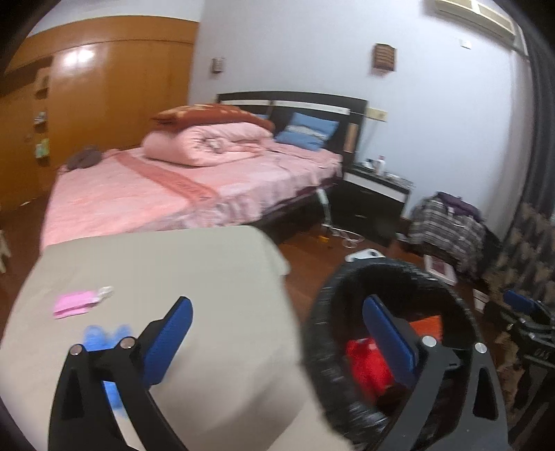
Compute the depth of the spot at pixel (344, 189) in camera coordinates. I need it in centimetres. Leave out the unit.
146.6
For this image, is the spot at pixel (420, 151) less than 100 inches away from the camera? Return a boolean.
true
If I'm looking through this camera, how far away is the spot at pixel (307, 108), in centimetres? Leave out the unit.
168.4
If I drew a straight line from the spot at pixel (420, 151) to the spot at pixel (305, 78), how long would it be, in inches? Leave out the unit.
48.9
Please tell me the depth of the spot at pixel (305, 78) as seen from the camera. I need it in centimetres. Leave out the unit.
161.2
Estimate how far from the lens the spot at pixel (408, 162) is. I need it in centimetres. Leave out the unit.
139.8
